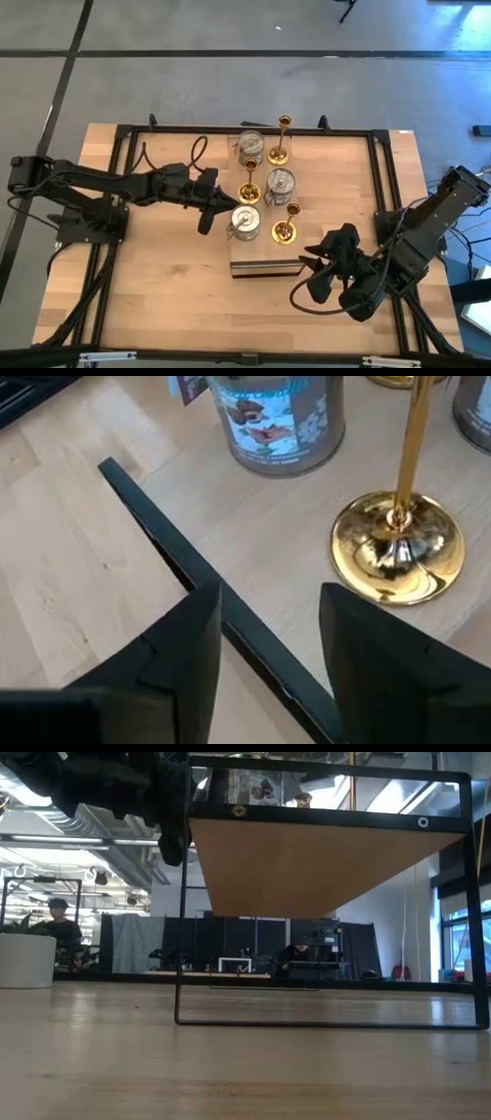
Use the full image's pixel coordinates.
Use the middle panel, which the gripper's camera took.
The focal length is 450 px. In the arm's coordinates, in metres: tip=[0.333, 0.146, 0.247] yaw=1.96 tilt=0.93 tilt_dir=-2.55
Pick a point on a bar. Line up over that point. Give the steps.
Bar: pixel (184, 555)
Where the gripper would land: (318, 682)
Offset right in the image ≈ -0.057 m
Offset up in the image ≈ 0.059 m
Image right, in the arm's axes = (cos(yaw), sin(yaw)) = (cos(1.96), sin(1.96)) = (-0.379, 0.925)
Image up, in the arm's axes = (-sin(yaw), cos(yaw)) = (-0.925, -0.379)
Move = offset right * image right + offset up * image up = -0.057 * (-0.379, 0.925) + 0.059 * (-0.925, -0.379) = (-0.033, -0.075) m
Goal = tip + move = (0.333, 0.146) + (-0.033, -0.075) = (0.300, 0.071) m
Length of the move = sqrt((-0.033)^2 + (-0.075)^2) = 0.082 m
Lined up to begin with (within 0.02 m)? 0.082 >= 0.02, so no
